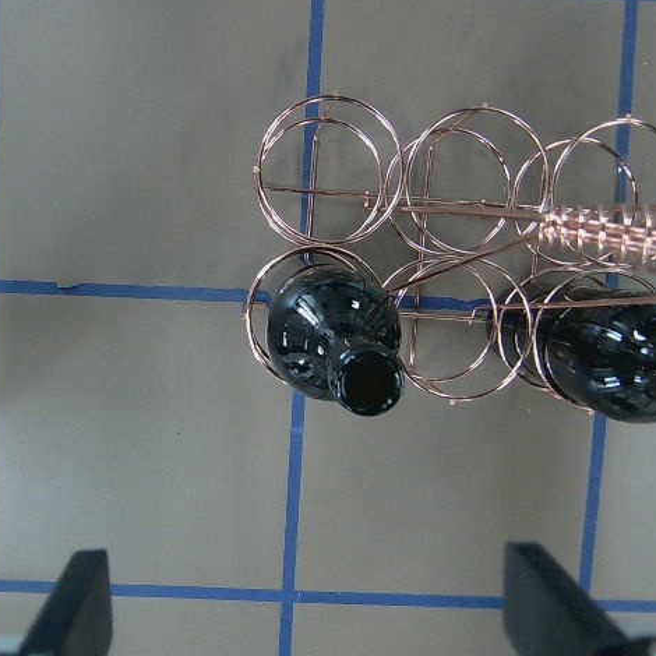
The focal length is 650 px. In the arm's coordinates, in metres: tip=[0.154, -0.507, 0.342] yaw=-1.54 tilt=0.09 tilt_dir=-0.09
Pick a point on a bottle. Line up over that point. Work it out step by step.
Bottle: at (332, 321)
Where the gripper would land: (267, 386)
Error right in the image ≈ 0.030 m
Error up in the image ≈ 0.053 m
Image right, in the arm's axes = (cos(yaw), sin(yaw)) = (cos(-1.54), sin(-1.54)) = (0.031, -1.000)
Image up, in the arm's axes = (-sin(yaw), cos(yaw)) = (1.000, 0.031)
Move = error right × image right + error up × image up = 0.030 × (0.031, -1.000) + 0.053 × (1.000, 0.031) = (0.054, -0.028) m
Target = tip + move = (0.154, -0.507) + (0.054, -0.028) = (0.208, -0.535) m
Length of the move = √(0.054² + (-0.028)²) = 0.061 m
Lined up already (within 0.02 m)? 0.061 ≥ 0.02, so no
